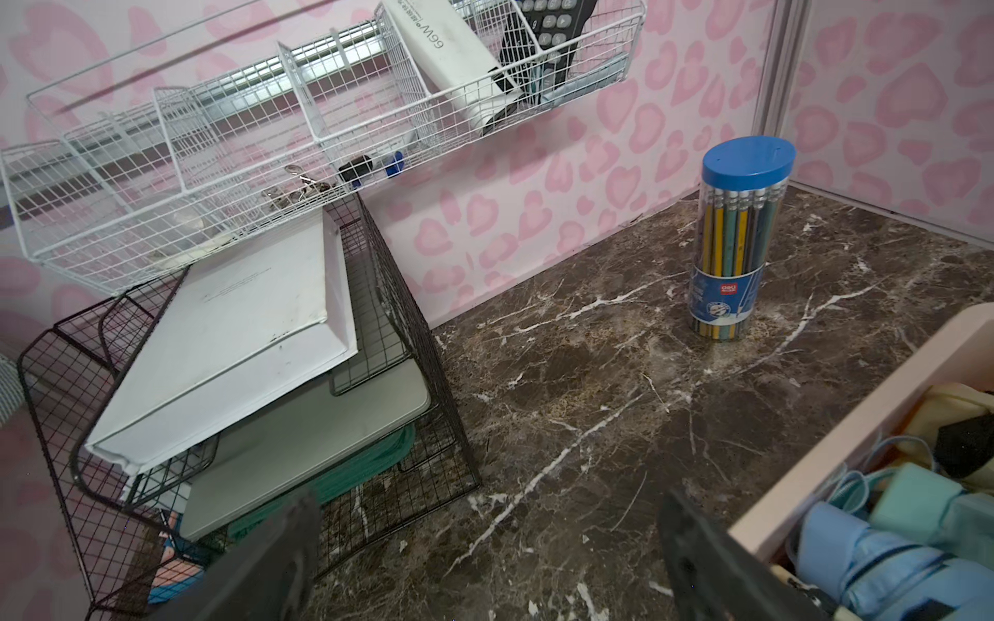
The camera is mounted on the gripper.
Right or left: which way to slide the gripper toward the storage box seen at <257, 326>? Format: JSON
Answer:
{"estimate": "left"}
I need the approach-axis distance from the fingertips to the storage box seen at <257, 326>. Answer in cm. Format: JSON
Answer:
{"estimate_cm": 16.5}
